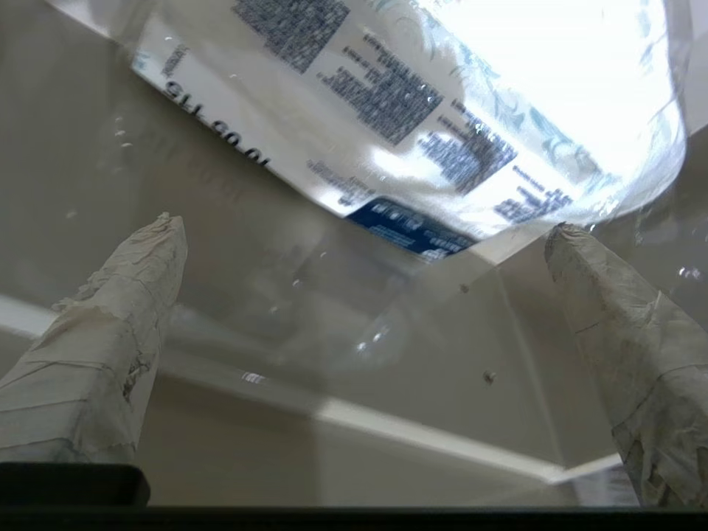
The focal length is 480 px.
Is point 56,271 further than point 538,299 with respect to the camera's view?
No

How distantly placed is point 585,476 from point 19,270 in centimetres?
29.0

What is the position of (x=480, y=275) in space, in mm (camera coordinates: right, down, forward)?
(87, 7, 332)

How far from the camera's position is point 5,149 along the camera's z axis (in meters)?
0.151

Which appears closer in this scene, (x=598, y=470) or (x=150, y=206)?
(x=150, y=206)

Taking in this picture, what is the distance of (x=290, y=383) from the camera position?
18.4 cm

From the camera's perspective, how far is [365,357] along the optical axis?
0.715 ft

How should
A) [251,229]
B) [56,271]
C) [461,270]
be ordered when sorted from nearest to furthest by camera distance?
[56,271], [251,229], [461,270]

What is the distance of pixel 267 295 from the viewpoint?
0.198 meters

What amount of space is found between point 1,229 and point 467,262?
26.7cm

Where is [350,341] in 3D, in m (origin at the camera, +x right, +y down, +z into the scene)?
(-0.002, 0.035, 0.217)

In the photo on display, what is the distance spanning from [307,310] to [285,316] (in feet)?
0.041

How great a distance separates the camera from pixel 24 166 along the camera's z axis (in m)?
0.153

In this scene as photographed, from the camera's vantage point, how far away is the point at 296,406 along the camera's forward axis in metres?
0.180

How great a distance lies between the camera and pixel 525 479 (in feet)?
0.835

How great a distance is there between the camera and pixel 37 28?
7.27 inches

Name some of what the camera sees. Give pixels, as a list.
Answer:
- tissue pack (445, 96)

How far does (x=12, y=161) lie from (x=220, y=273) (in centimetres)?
8.0
